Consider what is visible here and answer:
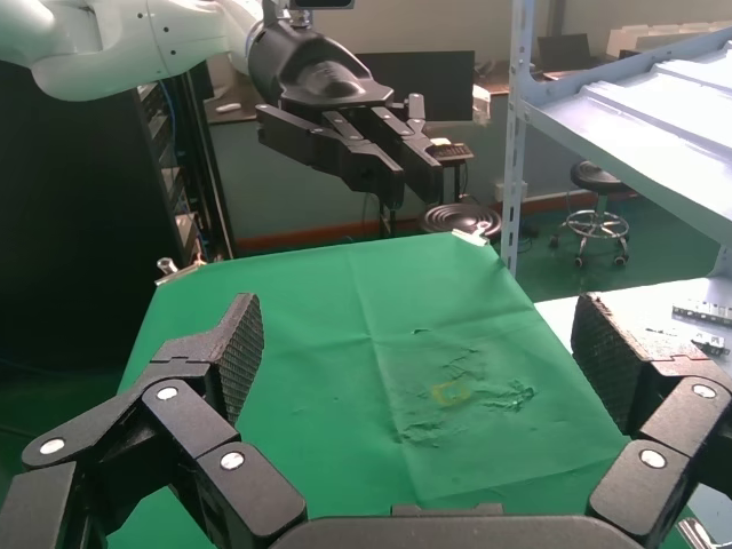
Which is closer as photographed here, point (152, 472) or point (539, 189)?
point (152, 472)

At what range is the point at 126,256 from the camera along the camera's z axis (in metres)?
1.758

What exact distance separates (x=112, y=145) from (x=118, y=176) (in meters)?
0.099

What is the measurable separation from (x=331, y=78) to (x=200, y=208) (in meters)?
2.149

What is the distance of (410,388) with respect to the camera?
2.170 ft

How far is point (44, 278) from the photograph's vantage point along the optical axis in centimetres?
174.9

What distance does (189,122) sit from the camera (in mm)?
2089

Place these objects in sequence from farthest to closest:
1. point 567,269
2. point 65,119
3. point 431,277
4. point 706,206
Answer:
point 567,269 → point 65,119 → point 431,277 → point 706,206

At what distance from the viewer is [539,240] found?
3092 millimetres

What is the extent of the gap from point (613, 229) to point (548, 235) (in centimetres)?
39.9

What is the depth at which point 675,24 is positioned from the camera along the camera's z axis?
2798mm

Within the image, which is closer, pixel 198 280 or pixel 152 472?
pixel 152 472

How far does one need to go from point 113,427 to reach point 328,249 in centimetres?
89.2

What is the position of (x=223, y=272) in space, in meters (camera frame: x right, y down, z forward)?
(-0.261, -0.003, 0.934)

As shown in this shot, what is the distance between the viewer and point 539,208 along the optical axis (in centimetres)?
329.3

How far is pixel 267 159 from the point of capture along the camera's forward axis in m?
2.601

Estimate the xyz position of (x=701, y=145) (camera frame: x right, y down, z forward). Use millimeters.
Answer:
(360, -138, 514)

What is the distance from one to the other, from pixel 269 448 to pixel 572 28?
2987 mm

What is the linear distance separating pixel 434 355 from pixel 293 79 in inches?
17.89

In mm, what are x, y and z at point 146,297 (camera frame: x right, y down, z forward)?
(-796, 86, 1853)

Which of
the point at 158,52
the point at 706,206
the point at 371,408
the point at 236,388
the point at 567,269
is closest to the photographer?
the point at 236,388

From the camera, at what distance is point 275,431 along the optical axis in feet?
2.019

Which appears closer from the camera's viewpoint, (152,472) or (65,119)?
(152,472)
